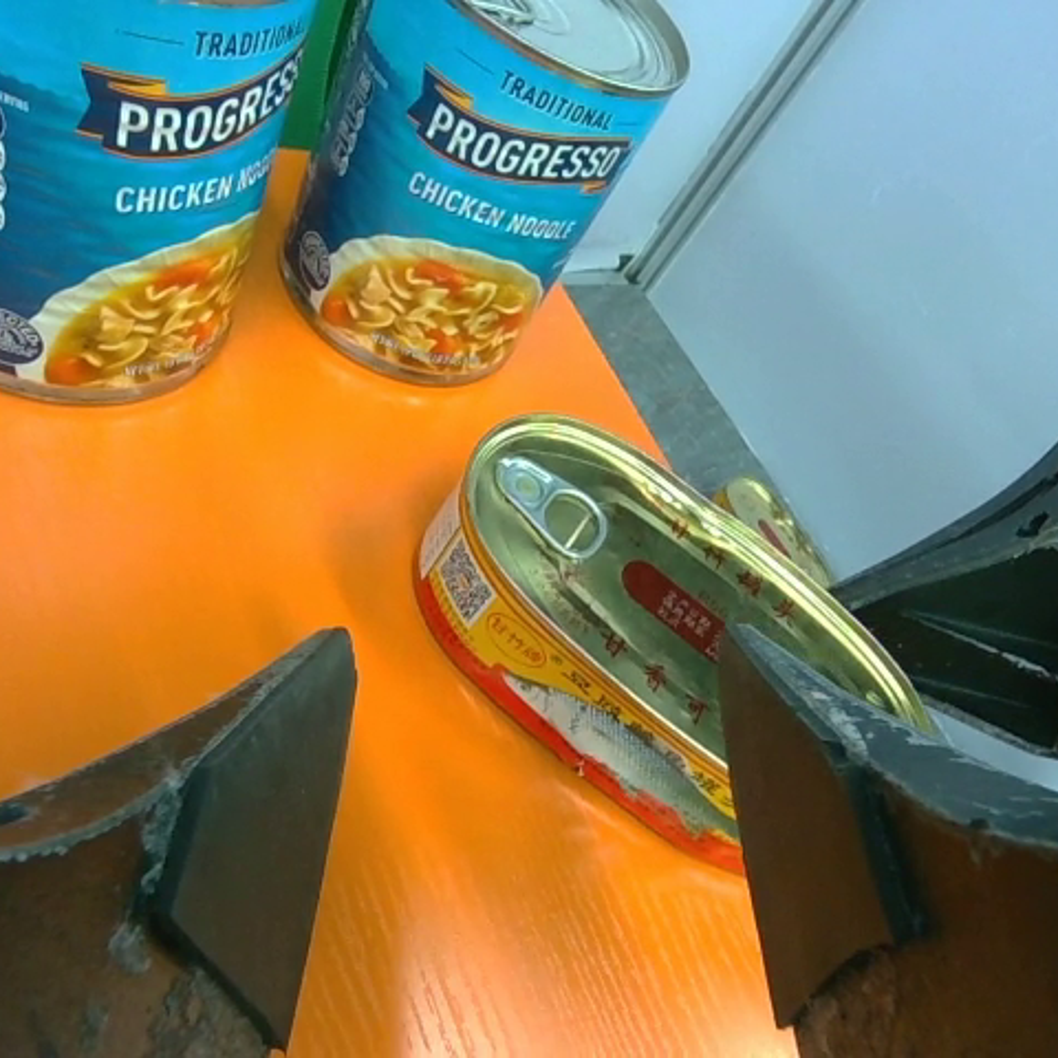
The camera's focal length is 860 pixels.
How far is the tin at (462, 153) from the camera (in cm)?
22.5
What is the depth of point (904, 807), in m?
0.07
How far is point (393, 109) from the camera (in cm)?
21.1
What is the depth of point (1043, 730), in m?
0.24
